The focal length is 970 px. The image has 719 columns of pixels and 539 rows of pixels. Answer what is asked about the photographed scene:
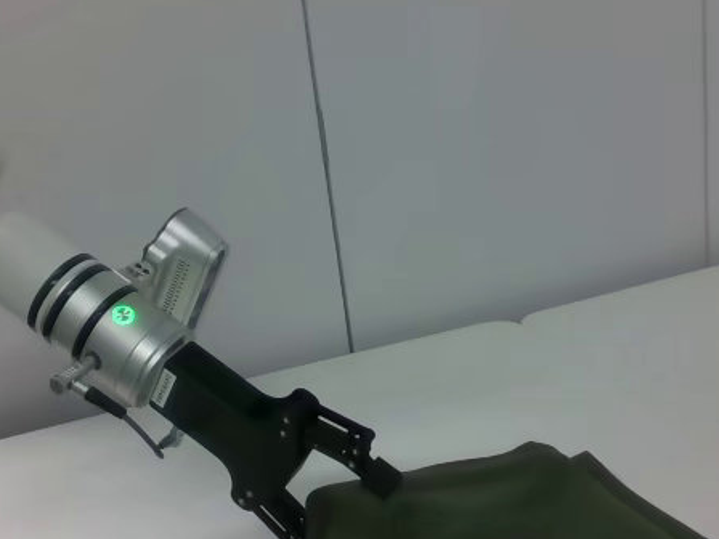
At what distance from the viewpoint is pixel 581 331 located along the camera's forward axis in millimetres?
908

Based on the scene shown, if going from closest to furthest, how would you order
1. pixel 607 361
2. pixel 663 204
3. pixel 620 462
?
pixel 620 462 → pixel 607 361 → pixel 663 204

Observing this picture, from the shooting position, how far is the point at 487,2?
0.890 m

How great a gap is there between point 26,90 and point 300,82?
0.234 metres

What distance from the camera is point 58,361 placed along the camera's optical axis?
2.913ft

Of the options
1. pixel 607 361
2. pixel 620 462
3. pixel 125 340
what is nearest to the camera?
pixel 125 340

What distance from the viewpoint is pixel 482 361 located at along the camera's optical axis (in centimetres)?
87.4

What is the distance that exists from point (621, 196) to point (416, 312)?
23.6 cm

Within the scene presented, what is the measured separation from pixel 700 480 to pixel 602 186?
0.414m

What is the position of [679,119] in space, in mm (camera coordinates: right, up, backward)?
(314, 147, -982)

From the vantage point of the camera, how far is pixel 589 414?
0.744m

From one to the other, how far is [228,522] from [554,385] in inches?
11.66

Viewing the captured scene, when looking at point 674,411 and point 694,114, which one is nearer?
point 674,411

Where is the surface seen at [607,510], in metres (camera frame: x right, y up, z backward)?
(0.151, -0.147, -0.600)

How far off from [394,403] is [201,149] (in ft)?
0.923

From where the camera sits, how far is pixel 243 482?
1.826 feet

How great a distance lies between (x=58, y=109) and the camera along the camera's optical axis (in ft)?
2.692

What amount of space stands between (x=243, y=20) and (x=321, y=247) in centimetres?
22.1

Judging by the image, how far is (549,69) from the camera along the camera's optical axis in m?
0.927

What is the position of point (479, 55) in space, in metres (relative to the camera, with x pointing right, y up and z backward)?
(0.109, 0.196, -0.904)

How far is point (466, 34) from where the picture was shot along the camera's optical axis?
2.935ft

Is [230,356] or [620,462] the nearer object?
[620,462]

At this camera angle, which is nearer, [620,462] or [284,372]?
[620,462]
